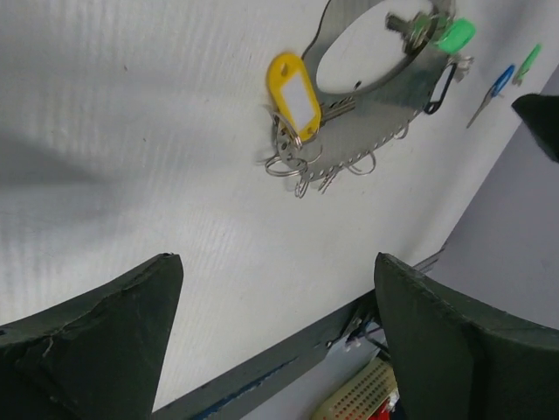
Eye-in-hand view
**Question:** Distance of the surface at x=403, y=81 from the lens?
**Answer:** It's roughly 10.5 in from the lens.

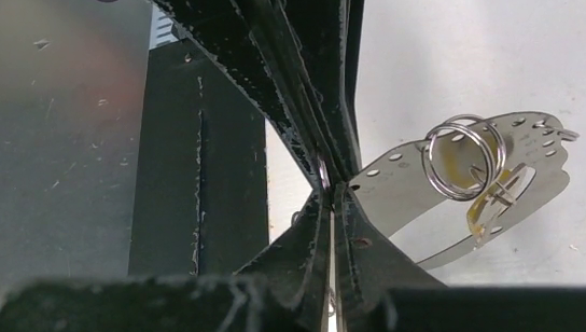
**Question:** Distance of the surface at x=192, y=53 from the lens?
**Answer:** It's roughly 17.9 in from the lens.

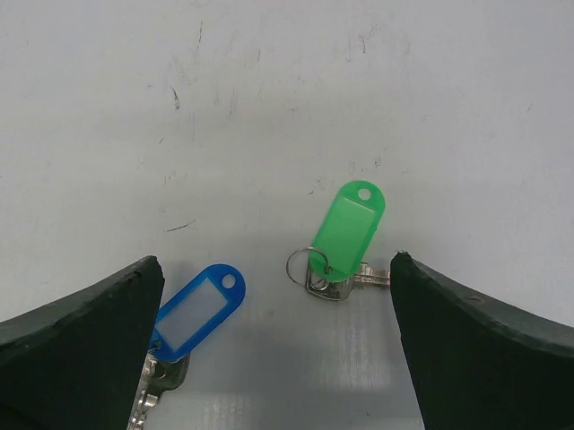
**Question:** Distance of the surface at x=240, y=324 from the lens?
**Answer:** It's roughly 6.4 in from the lens.

